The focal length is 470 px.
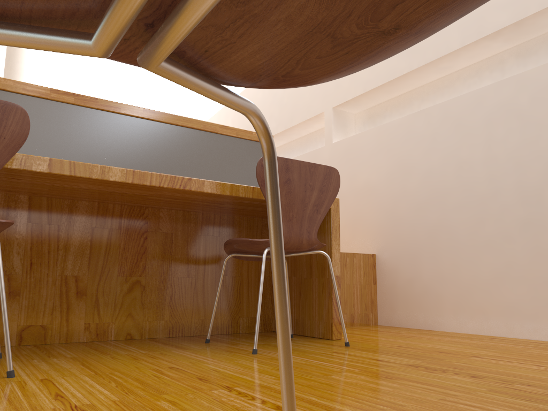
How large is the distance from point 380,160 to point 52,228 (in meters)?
1.88

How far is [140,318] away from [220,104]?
355cm

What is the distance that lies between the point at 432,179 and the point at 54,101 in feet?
6.20

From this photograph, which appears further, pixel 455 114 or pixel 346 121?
pixel 346 121

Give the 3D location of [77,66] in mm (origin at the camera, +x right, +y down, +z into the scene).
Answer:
(-2685, -1909, 6498)

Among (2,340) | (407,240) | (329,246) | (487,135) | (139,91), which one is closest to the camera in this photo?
(2,340)

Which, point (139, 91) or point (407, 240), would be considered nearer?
point (407, 240)

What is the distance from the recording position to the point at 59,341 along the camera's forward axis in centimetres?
181

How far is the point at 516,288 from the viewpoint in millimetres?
2127

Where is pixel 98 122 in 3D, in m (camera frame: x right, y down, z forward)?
(-0.76, -0.36, 2.05)

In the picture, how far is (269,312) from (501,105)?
4.93 ft

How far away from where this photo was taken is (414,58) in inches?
109

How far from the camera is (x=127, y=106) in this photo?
213 cm

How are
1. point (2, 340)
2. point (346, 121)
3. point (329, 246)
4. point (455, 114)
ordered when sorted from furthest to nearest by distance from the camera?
point (346, 121)
point (455, 114)
point (329, 246)
point (2, 340)

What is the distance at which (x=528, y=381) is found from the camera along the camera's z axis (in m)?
1.13

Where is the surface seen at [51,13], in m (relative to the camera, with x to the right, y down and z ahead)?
(-0.11, -0.10, 0.24)

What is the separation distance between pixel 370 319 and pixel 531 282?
37.4 inches

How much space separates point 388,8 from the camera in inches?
9.5

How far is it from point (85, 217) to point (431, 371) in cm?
141

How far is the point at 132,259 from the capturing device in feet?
6.59

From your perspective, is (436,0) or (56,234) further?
(56,234)

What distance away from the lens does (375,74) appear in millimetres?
3021

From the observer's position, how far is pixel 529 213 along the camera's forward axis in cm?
211
